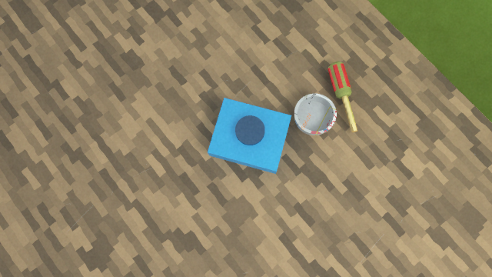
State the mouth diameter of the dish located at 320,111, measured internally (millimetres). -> 47
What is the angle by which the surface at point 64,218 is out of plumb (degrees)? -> 90
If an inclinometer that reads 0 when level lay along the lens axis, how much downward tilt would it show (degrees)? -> 77
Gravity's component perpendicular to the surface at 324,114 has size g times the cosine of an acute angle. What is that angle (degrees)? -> 1
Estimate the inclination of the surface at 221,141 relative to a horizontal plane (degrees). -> 0
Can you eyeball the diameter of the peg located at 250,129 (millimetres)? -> 38
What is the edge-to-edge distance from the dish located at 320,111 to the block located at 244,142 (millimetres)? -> 4
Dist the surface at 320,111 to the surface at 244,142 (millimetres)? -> 115
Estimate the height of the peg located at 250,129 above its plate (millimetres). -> 7
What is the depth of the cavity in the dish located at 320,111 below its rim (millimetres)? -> 16
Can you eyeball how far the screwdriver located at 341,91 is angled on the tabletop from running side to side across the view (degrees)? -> 78
